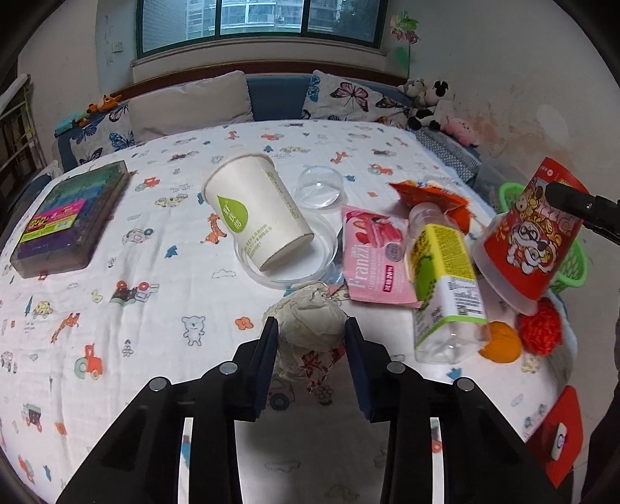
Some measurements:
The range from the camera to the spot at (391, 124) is 1.06 meters.
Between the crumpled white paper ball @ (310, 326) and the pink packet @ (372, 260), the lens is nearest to the crumpled white paper ball.
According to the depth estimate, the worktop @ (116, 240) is 0.22 meters from the camera.
